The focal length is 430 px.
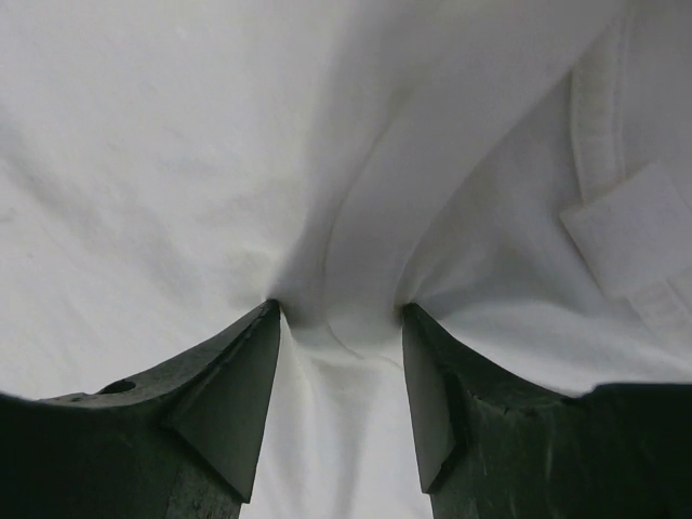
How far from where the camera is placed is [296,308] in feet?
0.511

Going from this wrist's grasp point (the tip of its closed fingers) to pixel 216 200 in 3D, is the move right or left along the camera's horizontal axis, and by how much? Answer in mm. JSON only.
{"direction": "left", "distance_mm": 41}

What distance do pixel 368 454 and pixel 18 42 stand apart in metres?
0.210

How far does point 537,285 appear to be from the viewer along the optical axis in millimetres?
129

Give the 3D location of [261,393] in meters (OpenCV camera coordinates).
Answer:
(-0.026, 0.038, 0.120)

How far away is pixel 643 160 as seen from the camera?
0.102 m

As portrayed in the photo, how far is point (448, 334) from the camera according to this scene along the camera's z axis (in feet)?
0.358

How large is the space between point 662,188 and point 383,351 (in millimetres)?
102

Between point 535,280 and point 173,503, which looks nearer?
point 173,503

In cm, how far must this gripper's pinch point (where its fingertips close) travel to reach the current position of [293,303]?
1.8

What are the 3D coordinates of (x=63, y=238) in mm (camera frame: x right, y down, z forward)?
(-121, -8, 174)

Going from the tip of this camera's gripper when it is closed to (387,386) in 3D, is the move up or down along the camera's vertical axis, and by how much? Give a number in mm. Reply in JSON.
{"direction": "down", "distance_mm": 35}

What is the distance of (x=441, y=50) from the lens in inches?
3.87

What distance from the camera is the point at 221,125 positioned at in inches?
4.96

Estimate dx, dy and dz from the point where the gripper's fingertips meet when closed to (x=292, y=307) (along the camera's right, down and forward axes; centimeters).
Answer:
(-1.8, 0.0, 0.7)

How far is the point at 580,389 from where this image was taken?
0.478ft

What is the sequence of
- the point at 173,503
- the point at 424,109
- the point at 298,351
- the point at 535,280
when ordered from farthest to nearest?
1. the point at 298,351
2. the point at 535,280
3. the point at 424,109
4. the point at 173,503

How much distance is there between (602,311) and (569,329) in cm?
1.1

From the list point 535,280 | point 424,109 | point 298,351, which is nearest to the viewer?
point 424,109

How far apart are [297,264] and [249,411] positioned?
5.3 centimetres

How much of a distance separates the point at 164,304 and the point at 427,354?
132mm

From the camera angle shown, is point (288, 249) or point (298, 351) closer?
point (288, 249)

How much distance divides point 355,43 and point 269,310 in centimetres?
8.0

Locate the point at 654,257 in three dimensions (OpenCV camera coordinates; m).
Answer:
(0.083, 0.000, 0.116)

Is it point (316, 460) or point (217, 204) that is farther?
point (316, 460)

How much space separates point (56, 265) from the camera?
0.187 meters

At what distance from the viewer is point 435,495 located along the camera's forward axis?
3.45 inches
